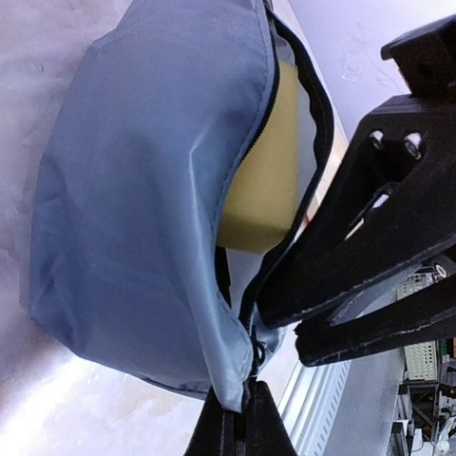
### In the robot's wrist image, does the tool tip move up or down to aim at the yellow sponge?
Up from the camera's view.

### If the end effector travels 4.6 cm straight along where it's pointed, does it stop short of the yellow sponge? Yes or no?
No.

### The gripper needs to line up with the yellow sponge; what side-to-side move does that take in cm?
Should be 0.6 cm right.

